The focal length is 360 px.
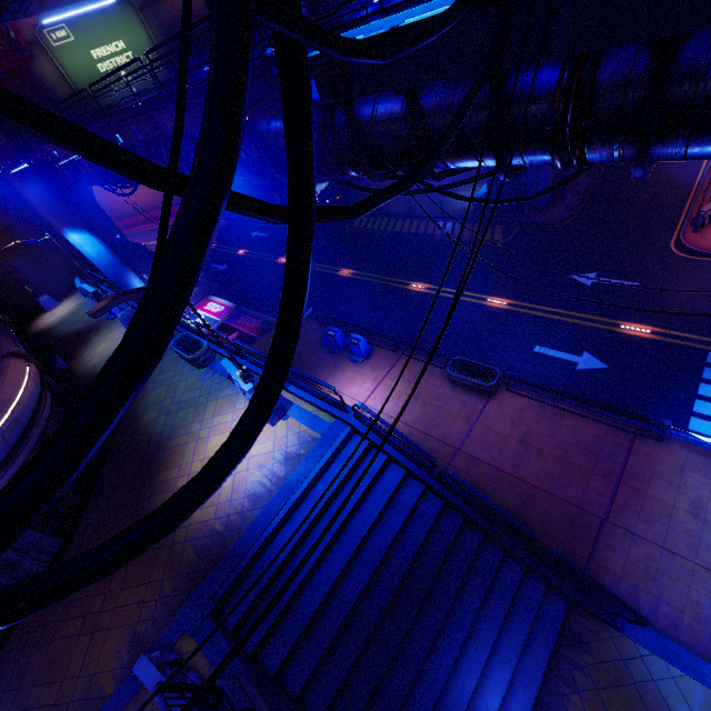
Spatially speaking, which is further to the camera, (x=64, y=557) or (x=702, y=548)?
(x=64, y=557)

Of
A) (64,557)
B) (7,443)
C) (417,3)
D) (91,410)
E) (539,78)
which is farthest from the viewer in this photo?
(64,557)

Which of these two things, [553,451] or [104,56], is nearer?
[553,451]

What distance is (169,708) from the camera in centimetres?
533

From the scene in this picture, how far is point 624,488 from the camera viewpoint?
11.6 m

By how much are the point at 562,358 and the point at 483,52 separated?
1384cm

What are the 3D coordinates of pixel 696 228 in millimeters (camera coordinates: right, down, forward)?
(17271, -6452, 18031)

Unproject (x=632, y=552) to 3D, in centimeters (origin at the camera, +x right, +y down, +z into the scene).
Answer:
(815, 580, 1045)

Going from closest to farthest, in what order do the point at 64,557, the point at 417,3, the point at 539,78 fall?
the point at 539,78 < the point at 417,3 < the point at 64,557

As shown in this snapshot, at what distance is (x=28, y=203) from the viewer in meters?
26.1

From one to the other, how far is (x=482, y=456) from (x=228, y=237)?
115 ft

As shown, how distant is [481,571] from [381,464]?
4028mm

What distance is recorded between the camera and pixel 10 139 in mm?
24547

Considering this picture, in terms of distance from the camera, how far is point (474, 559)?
1037 cm

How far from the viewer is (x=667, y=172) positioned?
2270 centimetres

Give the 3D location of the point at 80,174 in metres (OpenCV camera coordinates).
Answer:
(-16.19, -10.63, 20.94)

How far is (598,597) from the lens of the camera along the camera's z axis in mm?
9617

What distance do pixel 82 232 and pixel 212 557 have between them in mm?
25885

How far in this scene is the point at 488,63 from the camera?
3.97m

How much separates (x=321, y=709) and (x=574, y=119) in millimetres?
12711

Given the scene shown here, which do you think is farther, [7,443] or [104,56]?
[104,56]

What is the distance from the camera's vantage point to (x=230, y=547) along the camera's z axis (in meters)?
9.73

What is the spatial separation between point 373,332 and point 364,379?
2.55 m
